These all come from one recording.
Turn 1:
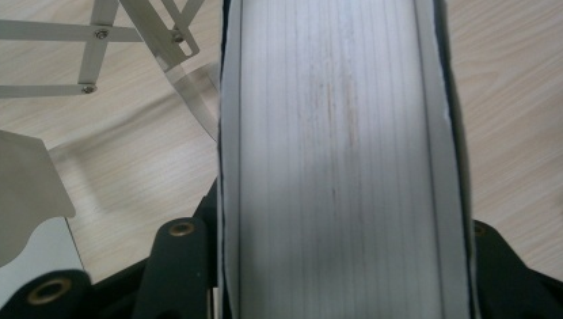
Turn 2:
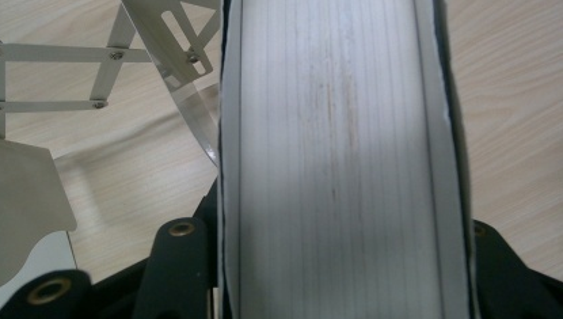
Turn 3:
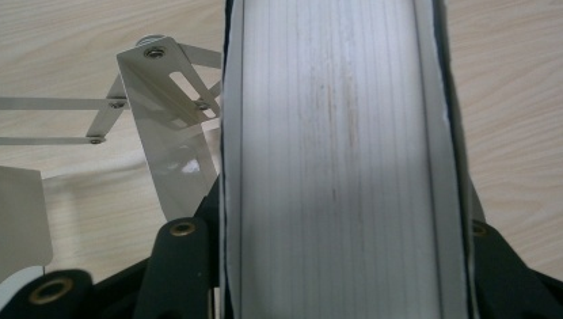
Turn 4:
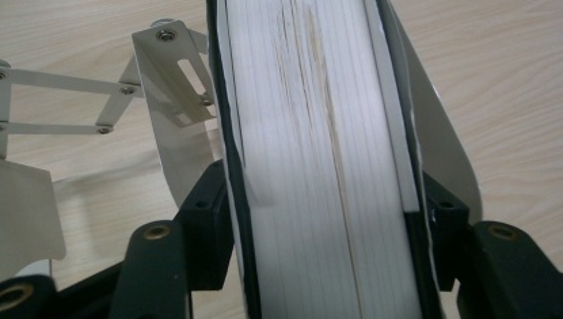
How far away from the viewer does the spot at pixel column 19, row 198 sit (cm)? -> about 20.8 centimetres
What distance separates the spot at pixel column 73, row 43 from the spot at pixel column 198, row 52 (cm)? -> about 21.8 centimetres
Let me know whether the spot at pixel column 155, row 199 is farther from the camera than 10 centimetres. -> yes
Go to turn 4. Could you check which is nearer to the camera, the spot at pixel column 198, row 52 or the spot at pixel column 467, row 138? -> the spot at pixel column 198, row 52
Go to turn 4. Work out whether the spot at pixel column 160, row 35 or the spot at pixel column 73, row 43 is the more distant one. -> the spot at pixel column 73, row 43
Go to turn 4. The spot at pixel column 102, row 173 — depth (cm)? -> about 26.8 centimetres
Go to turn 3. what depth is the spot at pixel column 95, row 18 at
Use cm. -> about 27.9 centimetres
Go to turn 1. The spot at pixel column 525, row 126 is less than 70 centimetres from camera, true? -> yes
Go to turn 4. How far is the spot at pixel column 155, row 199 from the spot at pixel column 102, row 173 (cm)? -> about 5.6 centimetres
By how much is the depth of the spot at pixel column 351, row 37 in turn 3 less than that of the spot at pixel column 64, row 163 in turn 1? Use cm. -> 20.4 centimetres
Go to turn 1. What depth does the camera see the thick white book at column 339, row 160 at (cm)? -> about 6.4 centimetres
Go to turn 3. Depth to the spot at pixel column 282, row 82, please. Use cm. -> about 6.8 centimetres
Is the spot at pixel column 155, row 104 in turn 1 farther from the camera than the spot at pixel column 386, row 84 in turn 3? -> yes
